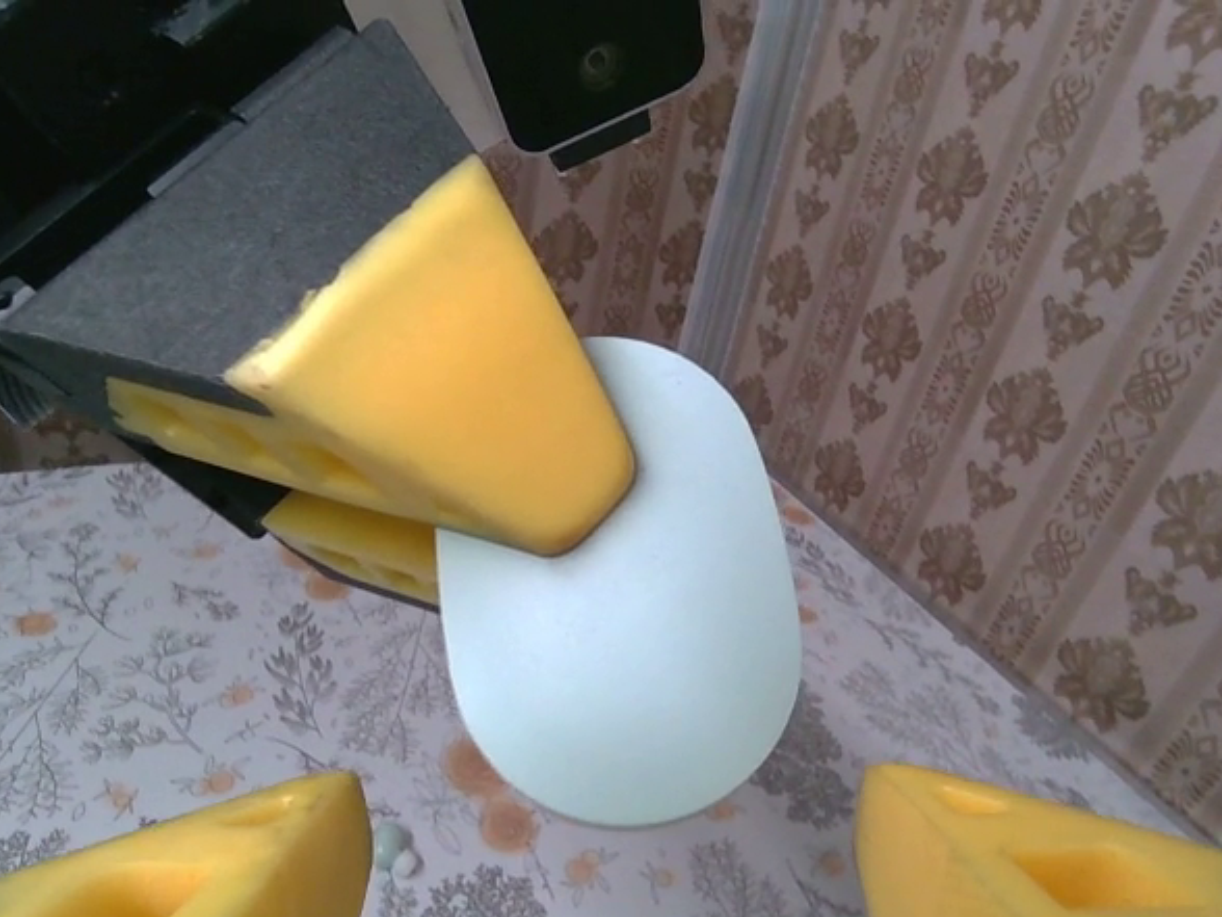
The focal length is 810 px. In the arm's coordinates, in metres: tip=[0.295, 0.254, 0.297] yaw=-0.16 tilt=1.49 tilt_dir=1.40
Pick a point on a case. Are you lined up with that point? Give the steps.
Case: at (630, 606)
Spot straight below the gripper: (614, 807)
Error right in the picture ≈ -0.003 m
Error up in the picture ≈ 0.007 m
Picture right, in the arm's axes = (cos(yaw), sin(yaw)) = (cos(-0.16), sin(-0.16)) = (0.987, -0.159)
Picture up, in the arm's axes = (-sin(yaw), cos(yaw)) = (0.159, 0.987)
Move = error right · picture right + error up · picture up = -0.003 · (0.987, -0.159) + 0.007 · (0.159, 0.987) = (-0.002, 0.007) m
New position = tip + move = (0.295, 0.254) + (-0.002, 0.007) = (0.293, 0.261) m
Length of the move = √((-0.002)² + 0.007²) = 0.007 m
Lined up (within 0.02 m)? 0.007 < 0.02, so yes
